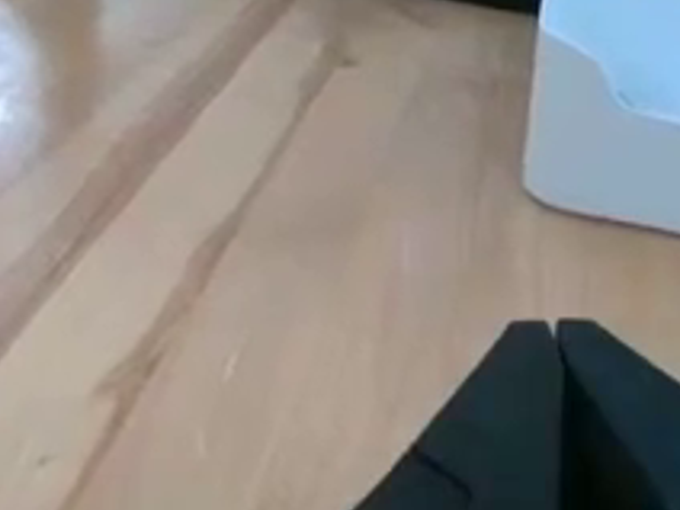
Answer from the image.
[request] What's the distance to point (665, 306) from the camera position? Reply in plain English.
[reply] Around 393 millimetres.
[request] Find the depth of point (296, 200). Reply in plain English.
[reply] Roughly 421 millimetres.
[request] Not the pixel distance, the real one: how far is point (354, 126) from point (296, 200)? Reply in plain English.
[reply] Just about 73 millimetres.
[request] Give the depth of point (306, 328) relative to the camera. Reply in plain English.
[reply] I'd estimate 357 millimetres.
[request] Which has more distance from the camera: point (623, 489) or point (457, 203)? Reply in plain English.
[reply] Point (457, 203), I'd say.
